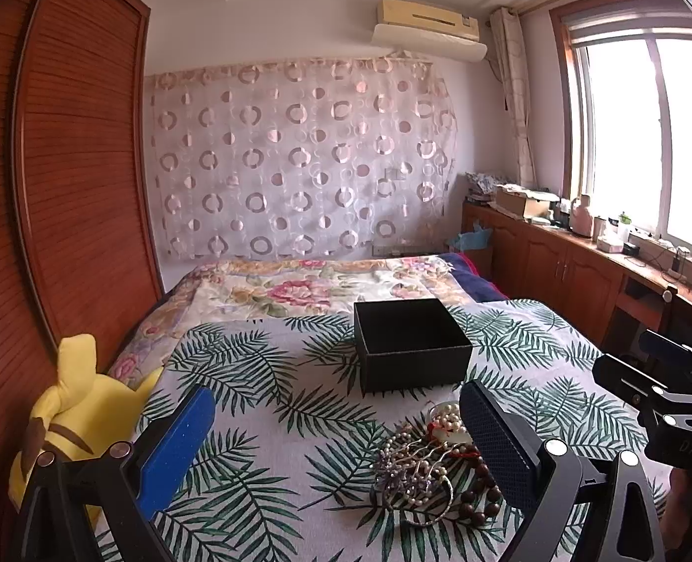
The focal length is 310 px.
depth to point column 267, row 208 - 82.6 inches
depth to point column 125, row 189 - 37.0 inches
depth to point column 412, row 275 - 57.3 inches
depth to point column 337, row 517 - 7.7 inches
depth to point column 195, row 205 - 78.3 inches
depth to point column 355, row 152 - 80.8 inches
